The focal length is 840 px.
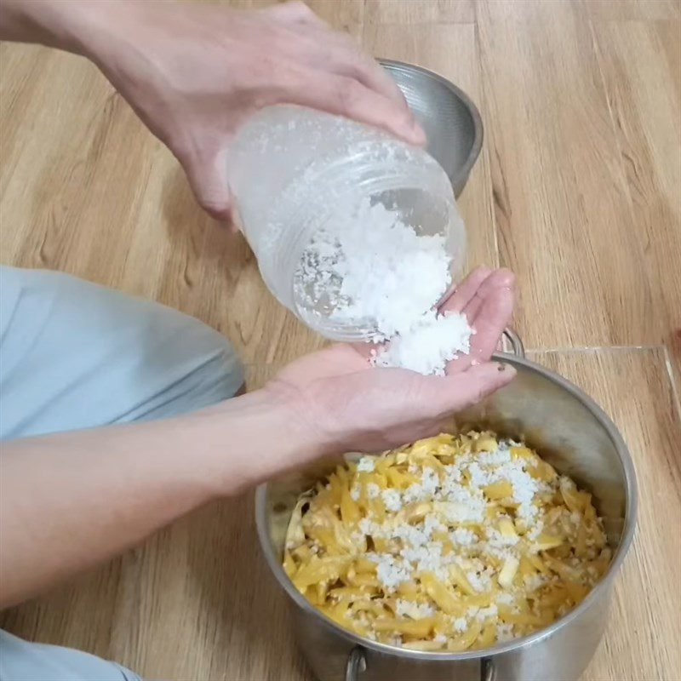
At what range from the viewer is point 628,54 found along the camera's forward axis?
132 centimetres

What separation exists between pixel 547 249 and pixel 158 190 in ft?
1.85

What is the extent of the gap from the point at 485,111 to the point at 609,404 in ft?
1.78

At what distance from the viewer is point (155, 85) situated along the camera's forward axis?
0.60 m

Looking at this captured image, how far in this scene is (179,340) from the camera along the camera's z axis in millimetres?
880

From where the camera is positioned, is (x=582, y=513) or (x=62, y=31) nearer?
(x=62, y=31)

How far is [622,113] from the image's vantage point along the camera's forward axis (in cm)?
124

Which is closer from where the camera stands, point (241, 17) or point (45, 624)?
point (241, 17)

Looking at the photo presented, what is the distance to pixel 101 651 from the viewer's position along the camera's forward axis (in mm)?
809

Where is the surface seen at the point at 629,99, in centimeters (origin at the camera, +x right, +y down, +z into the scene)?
(43, -36, 126)

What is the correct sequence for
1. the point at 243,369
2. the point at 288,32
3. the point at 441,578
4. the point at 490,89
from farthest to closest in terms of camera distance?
1. the point at 490,89
2. the point at 243,369
3. the point at 441,578
4. the point at 288,32

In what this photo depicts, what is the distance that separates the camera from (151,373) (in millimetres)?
844

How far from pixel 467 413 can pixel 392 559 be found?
164 millimetres

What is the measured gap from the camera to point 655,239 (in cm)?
108

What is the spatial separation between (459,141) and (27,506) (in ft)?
2.78

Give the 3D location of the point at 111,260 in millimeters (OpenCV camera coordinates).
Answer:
(-311, -110, 1139)

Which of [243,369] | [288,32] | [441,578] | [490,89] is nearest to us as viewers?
[288,32]

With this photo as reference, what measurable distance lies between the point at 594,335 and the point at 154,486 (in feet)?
2.10

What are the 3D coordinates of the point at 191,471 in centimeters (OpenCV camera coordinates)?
(-9, 8, 52)

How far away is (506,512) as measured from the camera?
77 centimetres

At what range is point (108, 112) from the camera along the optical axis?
1.35m

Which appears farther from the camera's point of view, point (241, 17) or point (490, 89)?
point (490, 89)

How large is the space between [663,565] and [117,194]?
0.88 metres
